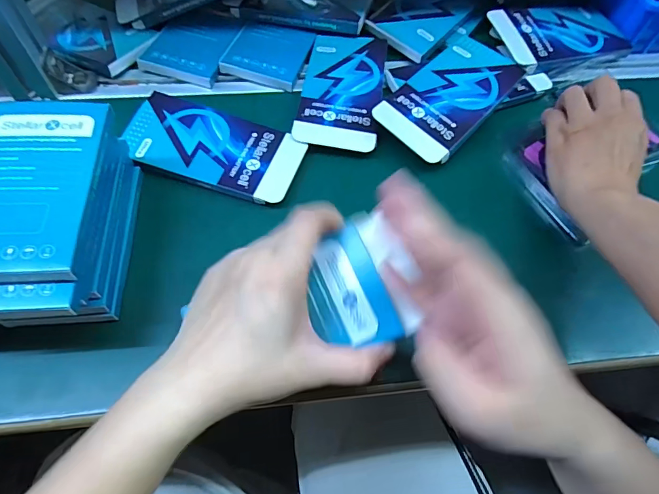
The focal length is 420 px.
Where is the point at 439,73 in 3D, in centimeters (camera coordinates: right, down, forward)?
(10.8, -17.0, 41.4)

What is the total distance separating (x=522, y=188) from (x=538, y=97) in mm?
120

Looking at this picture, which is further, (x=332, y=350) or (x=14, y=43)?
(x=14, y=43)

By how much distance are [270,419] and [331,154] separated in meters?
0.524

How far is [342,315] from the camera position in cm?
26.3

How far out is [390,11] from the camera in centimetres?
46.7

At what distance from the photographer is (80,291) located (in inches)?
10.05

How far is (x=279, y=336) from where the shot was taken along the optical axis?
231 millimetres

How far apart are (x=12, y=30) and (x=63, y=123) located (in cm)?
14.2

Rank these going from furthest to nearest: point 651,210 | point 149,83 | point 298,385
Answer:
point 149,83 → point 651,210 → point 298,385

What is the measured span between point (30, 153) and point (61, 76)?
6.98 inches

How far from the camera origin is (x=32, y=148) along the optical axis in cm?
27.9

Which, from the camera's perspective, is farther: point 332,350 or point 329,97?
point 329,97

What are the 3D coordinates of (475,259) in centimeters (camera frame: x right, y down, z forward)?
(7.4, 0.6, 21.4)

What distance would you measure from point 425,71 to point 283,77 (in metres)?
0.142

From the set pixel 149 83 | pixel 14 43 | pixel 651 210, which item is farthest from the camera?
pixel 149 83

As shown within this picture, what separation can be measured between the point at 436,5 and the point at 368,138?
202 mm

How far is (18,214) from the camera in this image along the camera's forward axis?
0.252 m

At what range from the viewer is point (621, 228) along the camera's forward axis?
260mm

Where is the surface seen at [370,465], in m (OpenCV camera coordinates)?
(0.045, 0.238, 0.459)

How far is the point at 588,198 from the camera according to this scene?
298mm

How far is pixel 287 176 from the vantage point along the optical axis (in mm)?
366

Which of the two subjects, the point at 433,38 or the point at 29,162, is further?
the point at 433,38
